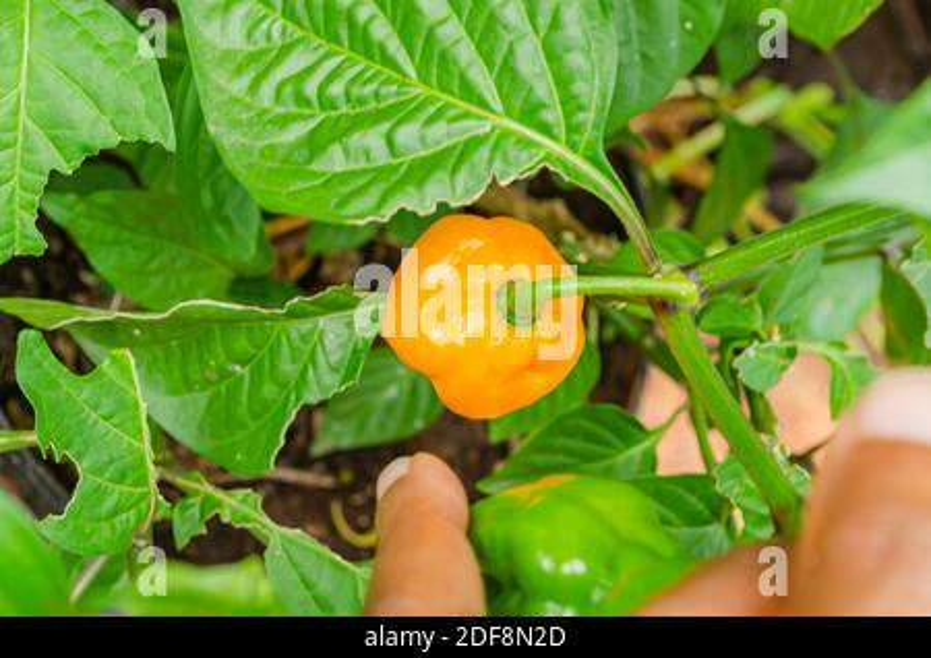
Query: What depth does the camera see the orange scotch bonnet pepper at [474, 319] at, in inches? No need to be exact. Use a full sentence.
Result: The distance from the camera to the orange scotch bonnet pepper at [474, 319] is 16 inches.
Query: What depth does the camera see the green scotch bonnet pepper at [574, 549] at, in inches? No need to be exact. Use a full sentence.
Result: The distance from the camera to the green scotch bonnet pepper at [574, 549] is 15 inches.
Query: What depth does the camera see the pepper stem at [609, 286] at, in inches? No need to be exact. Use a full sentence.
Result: The distance from the camera to the pepper stem at [609, 286] is 15 inches.
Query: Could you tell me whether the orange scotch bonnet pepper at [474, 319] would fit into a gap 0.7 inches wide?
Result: no
